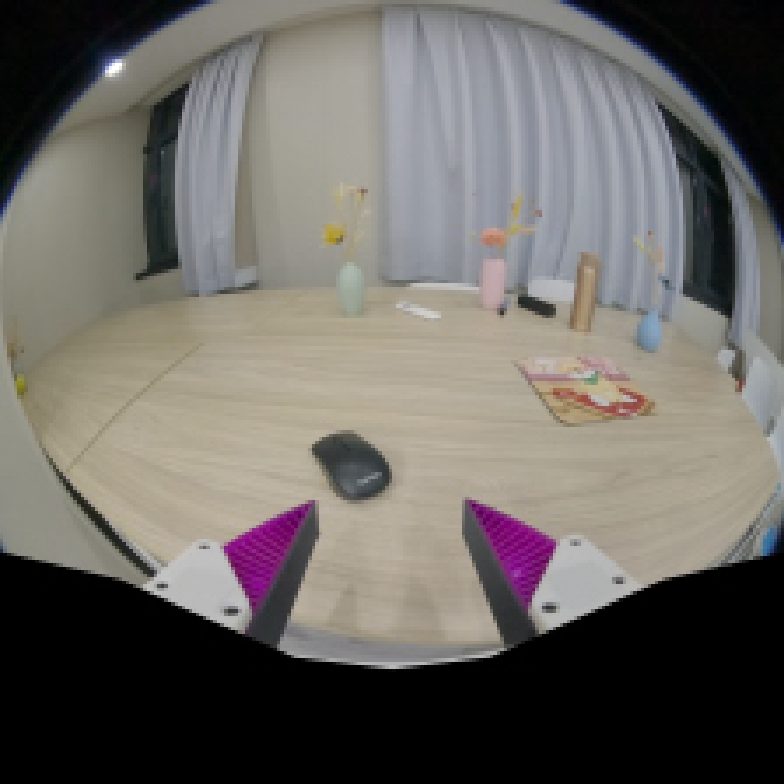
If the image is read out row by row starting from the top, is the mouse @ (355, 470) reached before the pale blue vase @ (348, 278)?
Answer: no
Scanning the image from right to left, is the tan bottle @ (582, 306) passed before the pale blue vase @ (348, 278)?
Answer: yes
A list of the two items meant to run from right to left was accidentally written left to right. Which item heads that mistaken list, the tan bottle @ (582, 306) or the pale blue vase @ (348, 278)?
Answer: the pale blue vase
